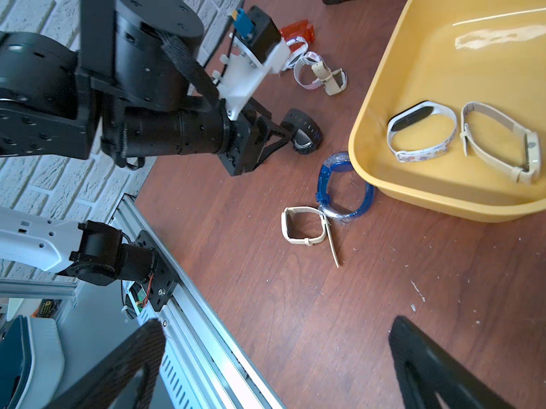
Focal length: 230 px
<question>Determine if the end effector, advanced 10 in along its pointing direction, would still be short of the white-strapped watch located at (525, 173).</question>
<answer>No</answer>
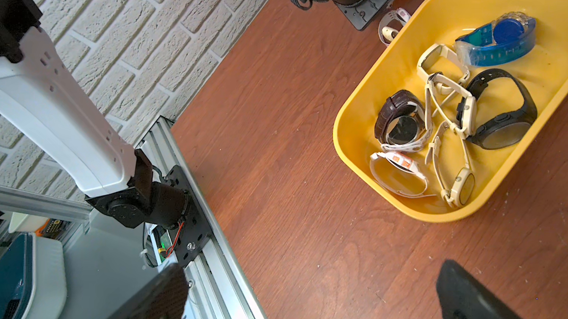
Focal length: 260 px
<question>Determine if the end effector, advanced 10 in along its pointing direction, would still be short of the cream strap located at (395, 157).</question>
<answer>No</answer>
